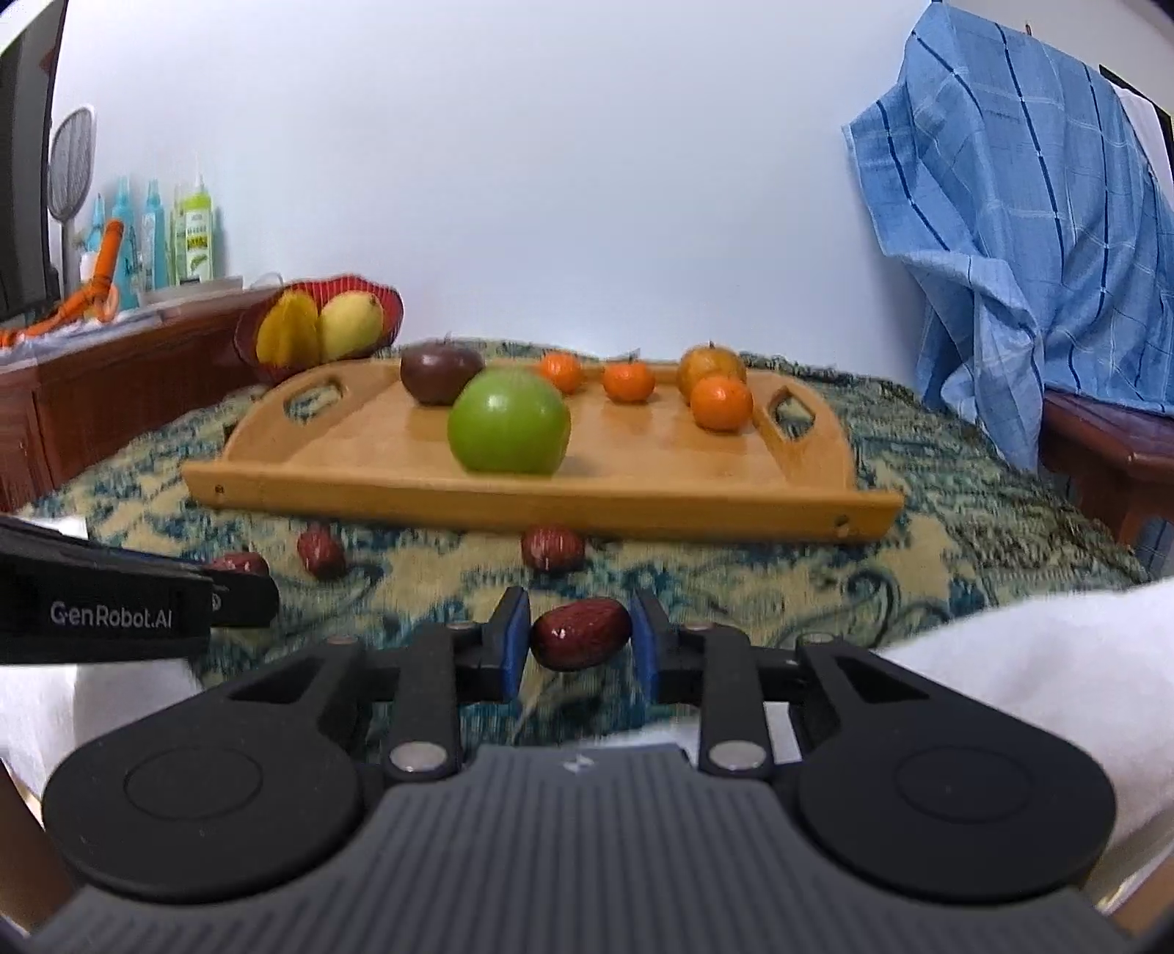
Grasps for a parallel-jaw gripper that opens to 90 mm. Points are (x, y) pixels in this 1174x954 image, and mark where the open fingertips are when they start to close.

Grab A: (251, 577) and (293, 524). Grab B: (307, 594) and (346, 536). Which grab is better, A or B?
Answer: B

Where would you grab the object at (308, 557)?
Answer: [[274, 572], [372, 549]]

